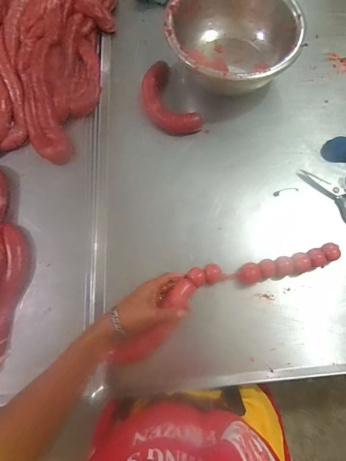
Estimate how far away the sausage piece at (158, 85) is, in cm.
60.3
